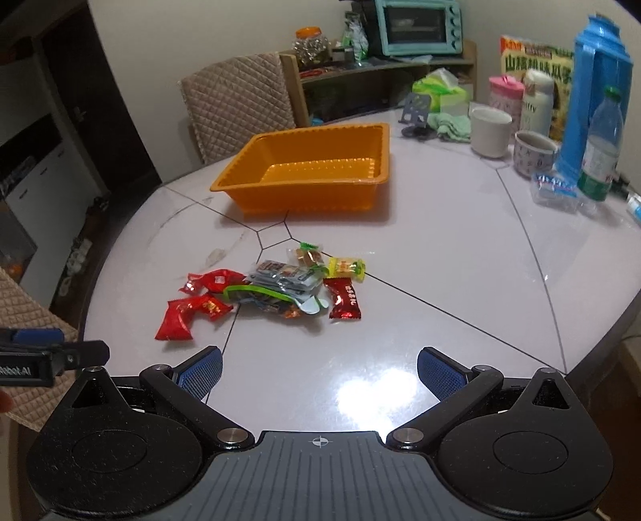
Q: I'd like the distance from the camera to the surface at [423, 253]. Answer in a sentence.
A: The estimated depth of the surface at [423, 253] from the camera is 36.5cm.
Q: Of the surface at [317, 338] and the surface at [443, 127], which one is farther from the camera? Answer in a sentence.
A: Comparing how far the surface at [443, 127] and the surface at [317, 338] are from the camera, the farther is the surface at [443, 127].
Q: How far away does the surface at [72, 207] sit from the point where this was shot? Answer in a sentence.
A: The camera sees the surface at [72, 207] at a depth of 201.6cm.
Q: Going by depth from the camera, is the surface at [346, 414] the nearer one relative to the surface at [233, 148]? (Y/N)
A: Y
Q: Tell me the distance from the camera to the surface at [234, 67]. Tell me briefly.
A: The surface at [234, 67] appears at a camera distance of 96.5cm.
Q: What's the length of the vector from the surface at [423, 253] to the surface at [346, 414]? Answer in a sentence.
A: The distance separating the surface at [423, 253] and the surface at [346, 414] is roughly 21.9cm.
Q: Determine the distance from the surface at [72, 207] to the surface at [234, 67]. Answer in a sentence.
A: The real-world distance between the surface at [72, 207] and the surface at [234, 67] is approximately 222.6cm.
